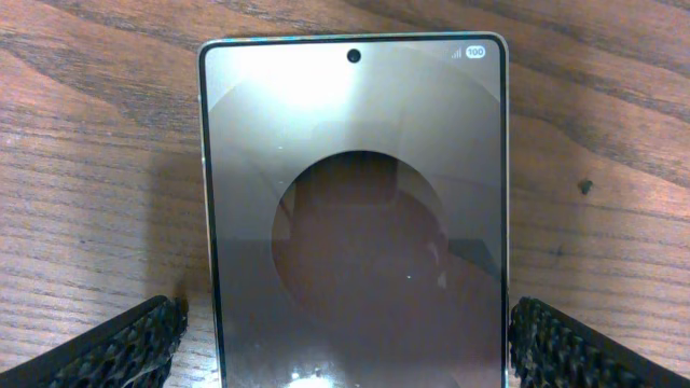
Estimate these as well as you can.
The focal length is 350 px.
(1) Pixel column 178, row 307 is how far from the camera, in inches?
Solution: Roughly 3.7 inches from the viewpoint.
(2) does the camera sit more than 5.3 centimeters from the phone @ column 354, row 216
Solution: Yes.
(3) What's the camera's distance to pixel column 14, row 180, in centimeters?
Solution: Close to 8.9 centimeters.
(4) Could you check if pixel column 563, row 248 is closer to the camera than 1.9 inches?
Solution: No.
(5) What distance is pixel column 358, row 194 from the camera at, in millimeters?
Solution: Roughly 90 millimeters.
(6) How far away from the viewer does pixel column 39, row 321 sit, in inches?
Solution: Close to 3.7 inches.
